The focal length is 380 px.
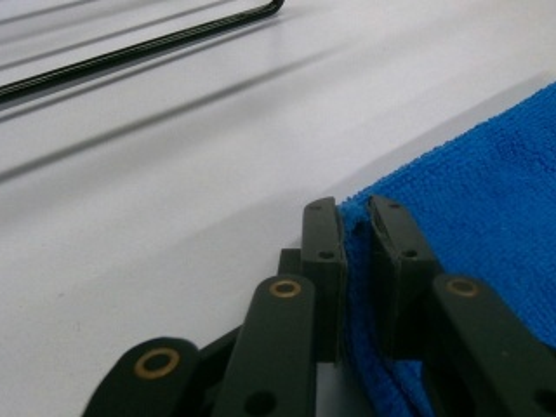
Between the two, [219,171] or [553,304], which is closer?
[553,304]

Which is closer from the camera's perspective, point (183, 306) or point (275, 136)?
point (183, 306)

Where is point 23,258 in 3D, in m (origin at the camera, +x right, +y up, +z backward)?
(-0.067, -0.013, -0.106)

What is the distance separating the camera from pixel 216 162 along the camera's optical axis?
0.404 feet

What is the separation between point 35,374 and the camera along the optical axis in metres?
0.095

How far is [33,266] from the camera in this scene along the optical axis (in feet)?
0.345

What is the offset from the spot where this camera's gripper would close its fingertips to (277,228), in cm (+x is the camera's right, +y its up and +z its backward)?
(-2.0, 0.1, -0.4)

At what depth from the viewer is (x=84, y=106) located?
4.98 inches

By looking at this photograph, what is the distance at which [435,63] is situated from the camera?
153 millimetres

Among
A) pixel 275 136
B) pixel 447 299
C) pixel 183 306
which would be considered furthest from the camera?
pixel 275 136

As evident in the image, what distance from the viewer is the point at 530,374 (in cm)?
4.6

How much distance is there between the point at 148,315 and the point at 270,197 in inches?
1.89

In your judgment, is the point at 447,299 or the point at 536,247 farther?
the point at 536,247

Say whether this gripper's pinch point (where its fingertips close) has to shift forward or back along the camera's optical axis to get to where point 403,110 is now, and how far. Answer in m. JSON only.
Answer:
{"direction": "forward", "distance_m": 0.029}

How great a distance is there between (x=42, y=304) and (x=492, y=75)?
181mm

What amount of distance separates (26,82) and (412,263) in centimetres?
12.9

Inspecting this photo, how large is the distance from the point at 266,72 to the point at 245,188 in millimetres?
49

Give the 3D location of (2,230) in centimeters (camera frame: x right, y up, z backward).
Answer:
(-7.4, -0.6, -10.8)

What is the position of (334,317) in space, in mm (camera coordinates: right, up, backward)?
(11, -22, -75)

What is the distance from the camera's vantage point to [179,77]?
0.444ft

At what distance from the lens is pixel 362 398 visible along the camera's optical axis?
8.8cm

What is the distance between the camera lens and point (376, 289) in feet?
0.270

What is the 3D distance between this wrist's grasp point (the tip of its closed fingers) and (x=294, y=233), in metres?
0.016

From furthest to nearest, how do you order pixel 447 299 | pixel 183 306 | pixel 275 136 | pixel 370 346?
pixel 275 136 → pixel 183 306 → pixel 370 346 → pixel 447 299

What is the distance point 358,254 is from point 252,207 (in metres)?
0.040

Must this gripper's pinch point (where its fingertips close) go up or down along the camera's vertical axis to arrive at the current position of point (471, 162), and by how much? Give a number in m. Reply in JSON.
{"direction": "up", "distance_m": 0.022}

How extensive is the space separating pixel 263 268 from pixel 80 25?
4.29 inches
